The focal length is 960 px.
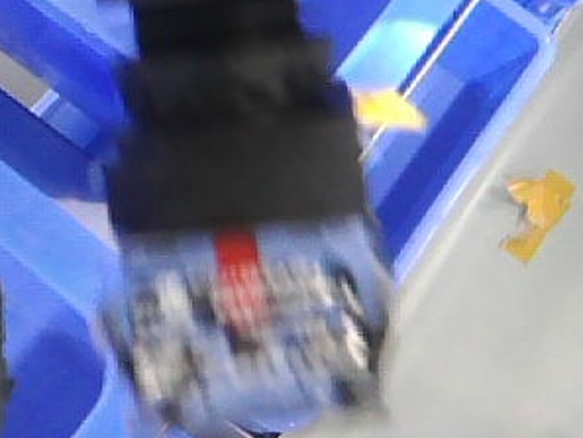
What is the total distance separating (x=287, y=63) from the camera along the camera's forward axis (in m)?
0.147

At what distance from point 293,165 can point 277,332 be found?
3.2cm

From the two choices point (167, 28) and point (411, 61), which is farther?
point (411, 61)

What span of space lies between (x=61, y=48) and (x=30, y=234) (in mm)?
94

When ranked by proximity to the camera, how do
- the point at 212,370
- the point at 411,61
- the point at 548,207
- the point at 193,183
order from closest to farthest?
the point at 193,183
the point at 212,370
the point at 411,61
the point at 548,207

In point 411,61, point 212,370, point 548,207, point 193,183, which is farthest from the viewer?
point 548,207

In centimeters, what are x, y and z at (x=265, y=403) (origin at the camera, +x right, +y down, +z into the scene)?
(-0.4, 3.1, 17.1)

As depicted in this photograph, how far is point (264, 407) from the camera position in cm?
17.2

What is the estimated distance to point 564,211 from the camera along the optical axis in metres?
1.233

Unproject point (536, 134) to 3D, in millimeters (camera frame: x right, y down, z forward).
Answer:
(323, -111, 1263)

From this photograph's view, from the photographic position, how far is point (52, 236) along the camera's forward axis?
22.5 cm

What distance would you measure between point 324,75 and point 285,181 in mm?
21

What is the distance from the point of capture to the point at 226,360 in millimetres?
163

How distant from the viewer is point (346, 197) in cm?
14.8

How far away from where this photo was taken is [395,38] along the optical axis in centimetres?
24.9

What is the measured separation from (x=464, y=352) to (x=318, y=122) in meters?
1.061

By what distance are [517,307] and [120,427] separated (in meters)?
1.011

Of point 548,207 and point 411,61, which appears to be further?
point 548,207

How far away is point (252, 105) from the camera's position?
0.480 feet

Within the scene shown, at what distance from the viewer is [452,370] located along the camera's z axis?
117.1 cm

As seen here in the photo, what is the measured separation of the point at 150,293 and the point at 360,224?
1.36 inches

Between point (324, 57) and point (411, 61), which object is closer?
point (324, 57)

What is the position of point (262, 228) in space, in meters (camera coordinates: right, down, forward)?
(-0.004, 0.001, 0.144)
